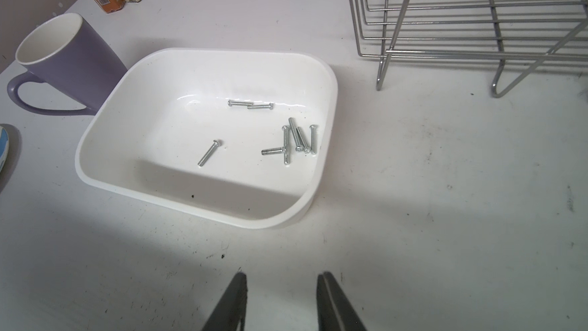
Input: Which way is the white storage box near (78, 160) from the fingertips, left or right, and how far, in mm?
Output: 193mm to the left
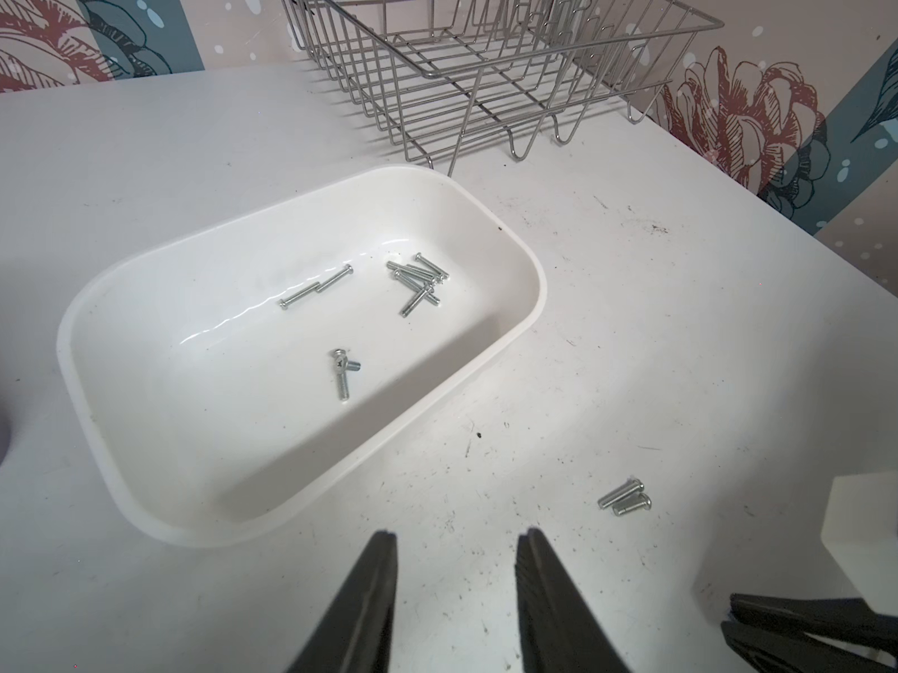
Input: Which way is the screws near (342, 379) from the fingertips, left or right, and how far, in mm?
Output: 77mm to the left
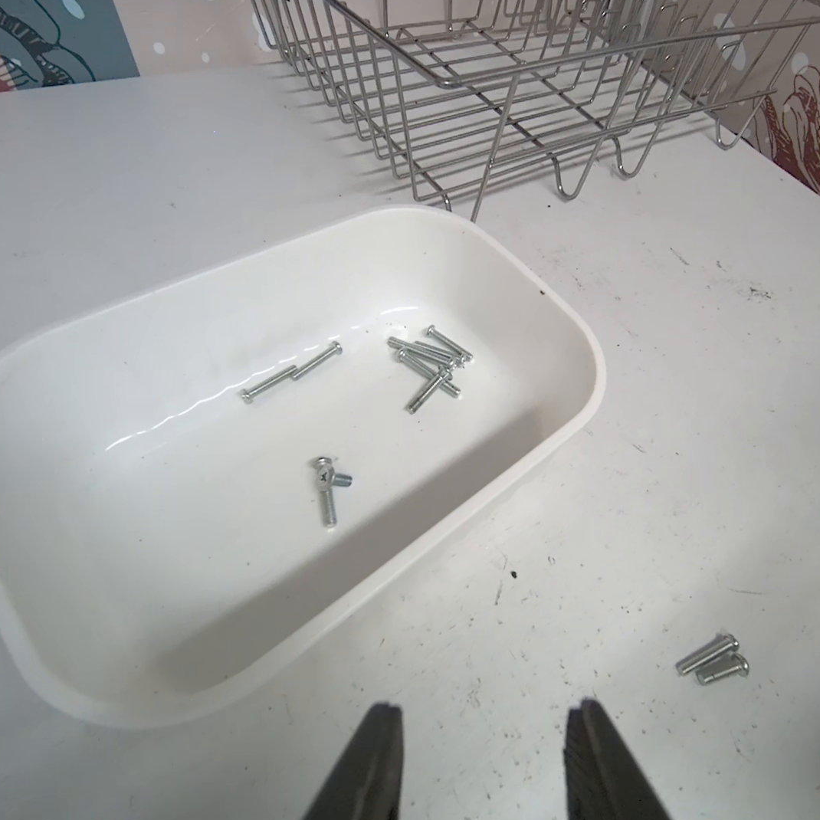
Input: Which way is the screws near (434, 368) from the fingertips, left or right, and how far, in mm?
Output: 32mm to the left
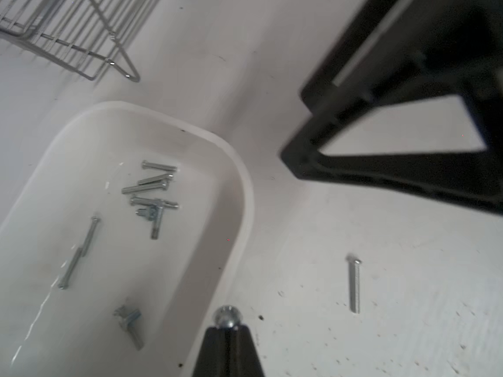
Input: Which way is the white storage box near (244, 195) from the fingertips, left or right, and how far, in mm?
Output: 10mm to the right
